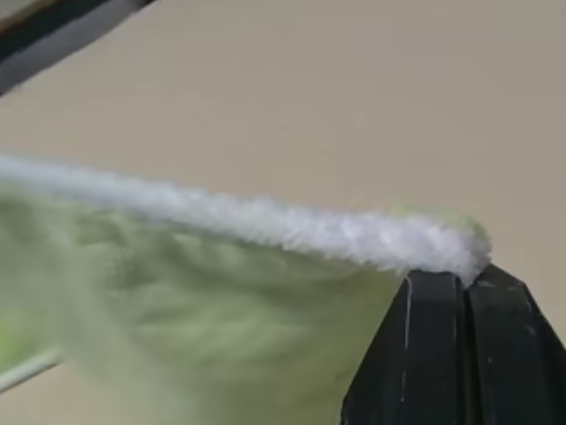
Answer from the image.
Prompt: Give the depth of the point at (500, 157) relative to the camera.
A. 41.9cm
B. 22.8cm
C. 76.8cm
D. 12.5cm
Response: A. 41.9cm

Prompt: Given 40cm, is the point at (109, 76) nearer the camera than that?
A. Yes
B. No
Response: B. No

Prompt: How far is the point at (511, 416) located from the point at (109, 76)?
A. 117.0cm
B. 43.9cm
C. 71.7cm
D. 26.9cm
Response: C. 71.7cm

